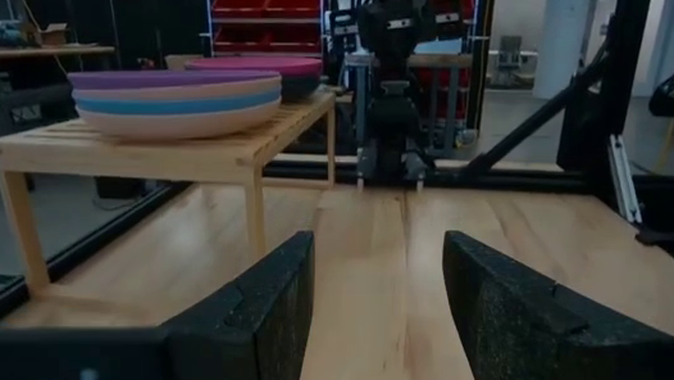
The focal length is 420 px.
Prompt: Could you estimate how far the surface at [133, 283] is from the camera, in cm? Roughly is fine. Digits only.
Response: 47

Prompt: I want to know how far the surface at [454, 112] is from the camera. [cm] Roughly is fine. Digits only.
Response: 344

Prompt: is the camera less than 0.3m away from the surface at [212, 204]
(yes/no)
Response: no

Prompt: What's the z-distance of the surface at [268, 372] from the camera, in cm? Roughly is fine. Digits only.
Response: 6

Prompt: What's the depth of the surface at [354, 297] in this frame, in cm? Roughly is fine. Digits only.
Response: 44

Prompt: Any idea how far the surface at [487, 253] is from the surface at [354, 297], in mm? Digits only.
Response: 363

